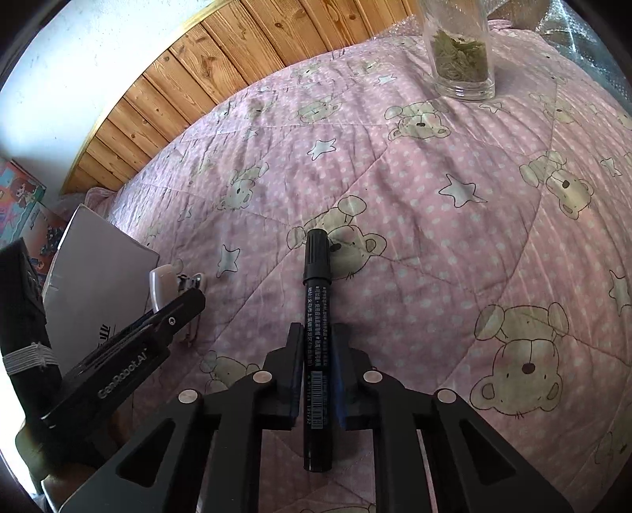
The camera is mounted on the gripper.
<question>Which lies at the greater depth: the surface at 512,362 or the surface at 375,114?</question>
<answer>the surface at 375,114</answer>
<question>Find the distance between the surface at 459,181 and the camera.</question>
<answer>12.8 centimetres</answer>
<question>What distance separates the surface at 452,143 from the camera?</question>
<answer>14.2 centimetres</answer>
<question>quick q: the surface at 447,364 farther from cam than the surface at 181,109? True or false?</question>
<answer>false</answer>
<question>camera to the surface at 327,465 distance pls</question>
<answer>8.4 centimetres</answer>
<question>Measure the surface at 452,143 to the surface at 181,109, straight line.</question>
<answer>58.3 centimetres</answer>
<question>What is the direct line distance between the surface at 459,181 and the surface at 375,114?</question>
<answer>11.4 centimetres</answer>
